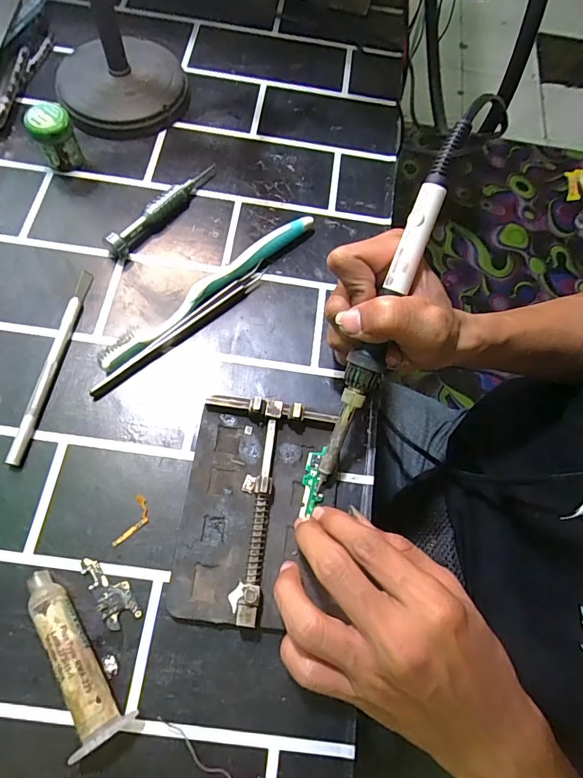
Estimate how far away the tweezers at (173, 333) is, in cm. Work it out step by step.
Edges: (90, 396), (262, 272)
Actual size parallel to the image plane ≈ 14.6 cm
Size in pixels = √((262 - 90)² + (396 - 272)²) = 212 px
Focal length ≈ 450 px
Depth = focal length · actual size / size in pixels = 450 · 14.6 / 212 = 31.0 cm
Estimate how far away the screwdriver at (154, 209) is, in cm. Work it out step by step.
Edges: (109, 253), (215, 171)
Actual size parallel to the image plane ≈ 10.2 cm
Size in pixels = √((215 - 109)² + (253 - 171)²) = 134 px
Depth = focal length · actual size / size in pixels = 450 · 10.2 / 134 = 34.3 cm
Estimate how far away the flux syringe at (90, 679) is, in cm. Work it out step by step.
Edges: (39, 570), (87, 756)
Actual size parallel to the image plane ≈ 9.8 cm
Size in pixels = √((87 - 39)² + (756 - 570)²) = 192 px
Depth = focal length · actual size / size in pixels = 450 · 9.8 / 192 = 23.0 cm
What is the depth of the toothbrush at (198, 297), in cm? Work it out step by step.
Edges: (99, 366), (309, 216)
Actual size parallel to the image plane ≈ 18.5 cm
Size in pixels = √((309 - 99)² + (366 - 216)²) = 258 px
Depth = focal length · actual size / size in pixels = 450 · 18.5 / 258 = 32.3 cm
